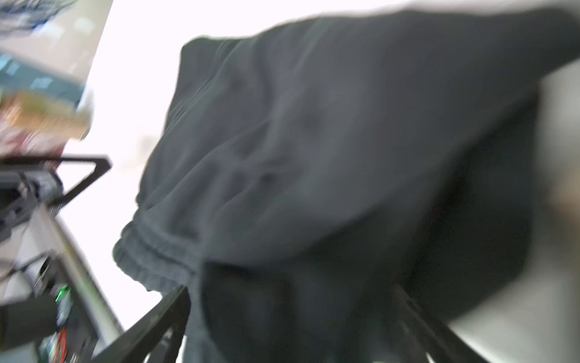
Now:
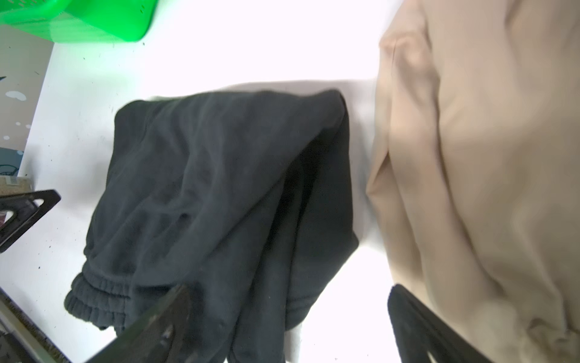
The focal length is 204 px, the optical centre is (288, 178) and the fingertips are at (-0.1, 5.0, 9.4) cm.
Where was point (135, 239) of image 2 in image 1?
[199, 197]
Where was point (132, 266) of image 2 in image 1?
[193, 229]
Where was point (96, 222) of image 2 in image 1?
[152, 168]
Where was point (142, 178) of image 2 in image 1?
[211, 123]
